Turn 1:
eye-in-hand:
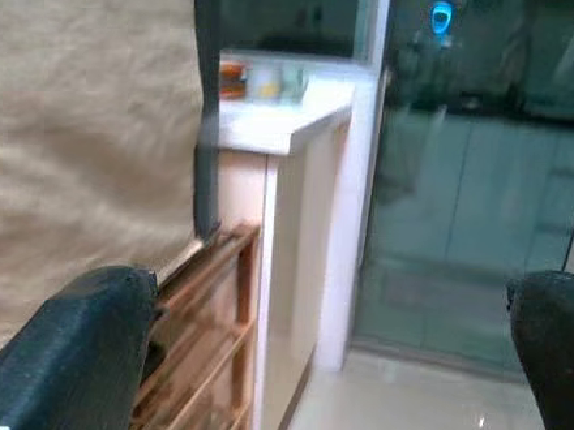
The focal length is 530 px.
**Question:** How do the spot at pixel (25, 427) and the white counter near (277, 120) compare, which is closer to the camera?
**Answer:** The spot at pixel (25, 427) is closest.

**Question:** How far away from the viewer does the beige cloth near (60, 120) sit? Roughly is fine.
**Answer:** 402 mm.

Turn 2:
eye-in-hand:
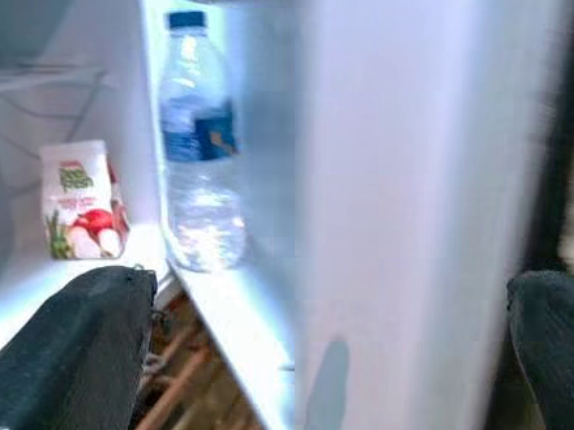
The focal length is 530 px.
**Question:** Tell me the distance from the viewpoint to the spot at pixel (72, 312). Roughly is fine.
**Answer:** 74 mm.

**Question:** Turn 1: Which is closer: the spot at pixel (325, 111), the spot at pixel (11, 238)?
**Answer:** That would be the spot at pixel (11, 238).

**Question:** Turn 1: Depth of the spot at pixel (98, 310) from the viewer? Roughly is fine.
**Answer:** It's roughly 75 mm from the lens.

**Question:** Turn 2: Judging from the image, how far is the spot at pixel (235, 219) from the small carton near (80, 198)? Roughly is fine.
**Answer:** About 174 mm.

